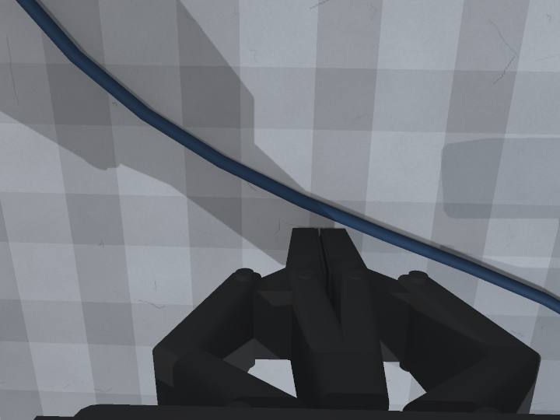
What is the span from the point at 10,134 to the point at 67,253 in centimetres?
4.6

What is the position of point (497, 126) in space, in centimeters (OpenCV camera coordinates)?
(7.1, -2.7, 13.3)

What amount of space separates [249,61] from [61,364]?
142mm

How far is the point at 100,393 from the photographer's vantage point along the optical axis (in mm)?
171

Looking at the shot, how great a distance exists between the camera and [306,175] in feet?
0.458

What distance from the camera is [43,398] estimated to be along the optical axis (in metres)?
0.173

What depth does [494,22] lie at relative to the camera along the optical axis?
123mm

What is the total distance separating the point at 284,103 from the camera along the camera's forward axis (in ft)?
0.435

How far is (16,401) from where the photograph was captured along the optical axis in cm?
17.4

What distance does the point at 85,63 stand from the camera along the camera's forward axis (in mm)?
127

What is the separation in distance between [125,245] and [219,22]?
0.277ft

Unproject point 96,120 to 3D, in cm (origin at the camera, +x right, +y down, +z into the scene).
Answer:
(-6.1, -3.0, 13.6)

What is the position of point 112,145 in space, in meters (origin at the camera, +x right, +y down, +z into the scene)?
(-0.057, -0.022, 0.139)

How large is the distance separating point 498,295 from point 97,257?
0.150m

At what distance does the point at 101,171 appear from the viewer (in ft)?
0.465

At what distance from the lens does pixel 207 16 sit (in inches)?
4.94
